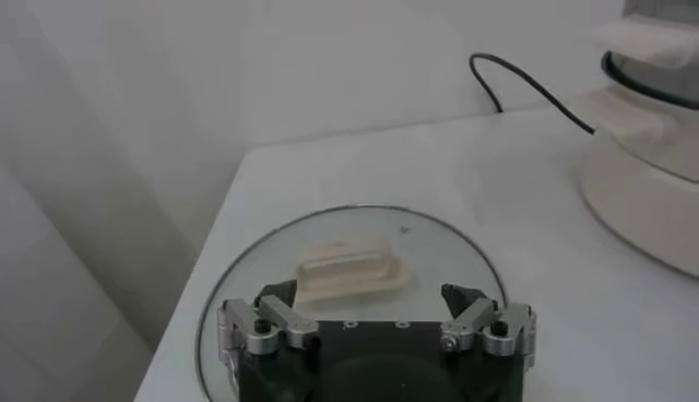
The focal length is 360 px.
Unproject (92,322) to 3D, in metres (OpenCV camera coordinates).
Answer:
(-0.442, 0.205, 0.607)

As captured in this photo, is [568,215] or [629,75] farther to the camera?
[568,215]

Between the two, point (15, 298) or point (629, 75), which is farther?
point (15, 298)

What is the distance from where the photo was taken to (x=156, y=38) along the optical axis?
533 millimetres

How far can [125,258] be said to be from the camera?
2.512 ft

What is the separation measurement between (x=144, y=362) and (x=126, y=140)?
17.44 inches

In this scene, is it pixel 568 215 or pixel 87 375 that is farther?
pixel 87 375

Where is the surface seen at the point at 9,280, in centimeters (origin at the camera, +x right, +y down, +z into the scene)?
(-46.3, 10.5, 48.2)

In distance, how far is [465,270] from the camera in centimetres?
34.4

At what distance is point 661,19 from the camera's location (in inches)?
10.44

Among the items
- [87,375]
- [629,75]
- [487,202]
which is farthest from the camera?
[87,375]

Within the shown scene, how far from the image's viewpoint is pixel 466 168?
1.622 feet

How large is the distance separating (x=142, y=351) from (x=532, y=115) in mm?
864

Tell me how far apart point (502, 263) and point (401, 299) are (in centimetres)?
10.9

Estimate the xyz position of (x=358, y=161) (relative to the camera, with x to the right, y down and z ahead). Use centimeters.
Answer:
(1.1, -6.3, 54.8)

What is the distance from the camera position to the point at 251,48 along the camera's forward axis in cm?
54.9

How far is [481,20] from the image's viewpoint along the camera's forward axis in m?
0.543

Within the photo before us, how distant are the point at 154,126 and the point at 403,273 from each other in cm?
51.8

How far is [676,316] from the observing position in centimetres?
28.0

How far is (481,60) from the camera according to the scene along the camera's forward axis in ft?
1.898

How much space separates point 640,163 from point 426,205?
209 millimetres

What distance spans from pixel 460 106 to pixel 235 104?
0.382m

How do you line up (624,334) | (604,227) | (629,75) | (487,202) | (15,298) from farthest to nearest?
(15,298)
(487,202)
(604,227)
(629,75)
(624,334)
